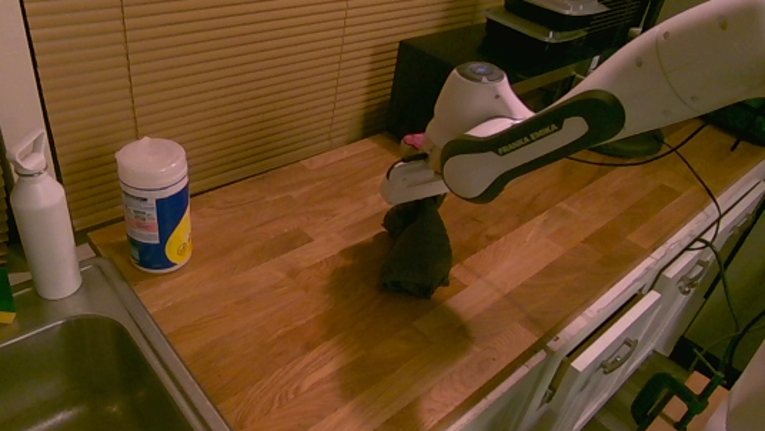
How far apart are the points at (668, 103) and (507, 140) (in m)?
0.17
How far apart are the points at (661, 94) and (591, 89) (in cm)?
6.8
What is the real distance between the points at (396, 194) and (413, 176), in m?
0.04
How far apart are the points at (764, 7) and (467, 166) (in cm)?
34.1
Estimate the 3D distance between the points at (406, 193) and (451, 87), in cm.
20.2
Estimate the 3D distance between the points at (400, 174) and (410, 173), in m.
0.02
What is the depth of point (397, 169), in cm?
91.6
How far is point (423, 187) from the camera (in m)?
0.96
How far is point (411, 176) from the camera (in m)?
0.92
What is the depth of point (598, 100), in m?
0.62
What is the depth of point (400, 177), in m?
0.92
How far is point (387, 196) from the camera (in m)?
0.95
